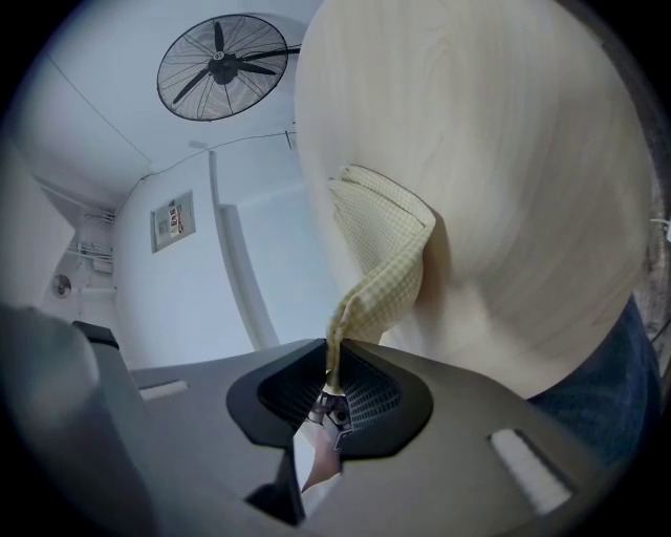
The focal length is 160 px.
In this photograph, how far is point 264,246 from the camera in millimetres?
1197

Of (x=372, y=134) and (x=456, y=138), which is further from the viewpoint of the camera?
(x=372, y=134)

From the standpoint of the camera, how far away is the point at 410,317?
0.247 meters

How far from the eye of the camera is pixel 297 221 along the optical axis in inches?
49.68

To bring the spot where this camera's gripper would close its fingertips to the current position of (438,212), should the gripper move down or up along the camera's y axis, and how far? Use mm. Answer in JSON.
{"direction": "up", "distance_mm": 102}

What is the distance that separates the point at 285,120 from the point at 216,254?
4.294ft

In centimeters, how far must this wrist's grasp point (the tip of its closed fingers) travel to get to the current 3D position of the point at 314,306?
115.6

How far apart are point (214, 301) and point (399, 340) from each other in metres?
1.219

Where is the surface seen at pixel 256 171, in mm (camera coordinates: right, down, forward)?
(-702, -796, 1168)

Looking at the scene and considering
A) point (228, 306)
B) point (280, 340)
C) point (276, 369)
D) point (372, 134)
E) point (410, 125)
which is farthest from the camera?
point (280, 340)

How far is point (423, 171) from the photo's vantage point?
0.424 ft

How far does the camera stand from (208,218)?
3.296 ft

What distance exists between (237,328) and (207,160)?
146.7cm

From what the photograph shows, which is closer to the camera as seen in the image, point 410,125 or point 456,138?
point 456,138

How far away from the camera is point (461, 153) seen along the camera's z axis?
3.40 inches

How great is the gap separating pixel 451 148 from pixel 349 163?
0.198 m

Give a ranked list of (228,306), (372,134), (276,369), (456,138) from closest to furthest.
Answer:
(276,369)
(456,138)
(372,134)
(228,306)

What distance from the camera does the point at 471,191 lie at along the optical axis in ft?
0.308

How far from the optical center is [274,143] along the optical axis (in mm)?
1173

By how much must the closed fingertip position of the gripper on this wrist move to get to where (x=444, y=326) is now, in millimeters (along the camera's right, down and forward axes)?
(146, 30, 69)

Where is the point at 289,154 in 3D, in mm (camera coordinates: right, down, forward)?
(-425, -971, 1219)

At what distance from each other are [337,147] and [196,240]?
129.6 centimetres

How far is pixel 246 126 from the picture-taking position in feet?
3.353

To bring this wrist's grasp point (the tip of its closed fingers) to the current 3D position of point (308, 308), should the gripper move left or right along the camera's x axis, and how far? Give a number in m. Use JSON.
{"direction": "left", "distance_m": 0.219}

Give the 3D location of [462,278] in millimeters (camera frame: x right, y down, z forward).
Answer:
(121, 15, 130)

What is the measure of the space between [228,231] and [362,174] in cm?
135.5

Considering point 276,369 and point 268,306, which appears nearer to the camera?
point 276,369
